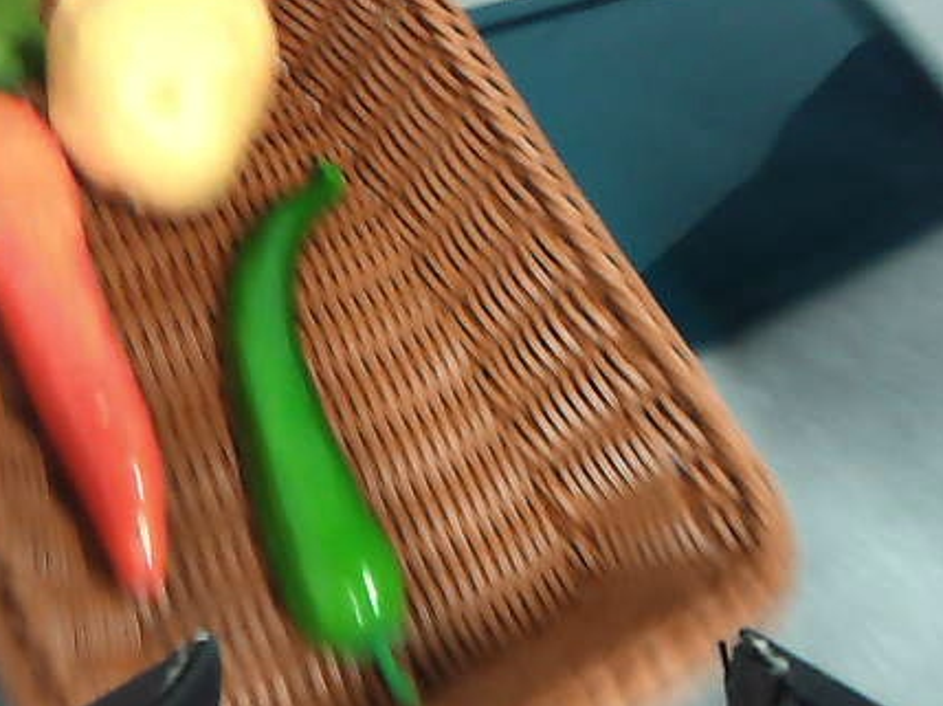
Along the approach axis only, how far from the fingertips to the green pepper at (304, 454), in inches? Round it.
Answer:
5 in
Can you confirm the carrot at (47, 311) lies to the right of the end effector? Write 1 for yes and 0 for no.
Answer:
0
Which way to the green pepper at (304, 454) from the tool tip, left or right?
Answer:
Left
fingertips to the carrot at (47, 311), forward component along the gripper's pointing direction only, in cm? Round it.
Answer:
15 cm
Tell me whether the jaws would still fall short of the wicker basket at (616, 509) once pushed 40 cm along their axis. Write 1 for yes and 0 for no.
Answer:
0
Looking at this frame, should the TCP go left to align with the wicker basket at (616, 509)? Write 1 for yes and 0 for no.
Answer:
0
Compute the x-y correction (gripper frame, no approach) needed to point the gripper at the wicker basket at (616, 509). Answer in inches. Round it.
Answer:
Right: 2 in / down: 2 in
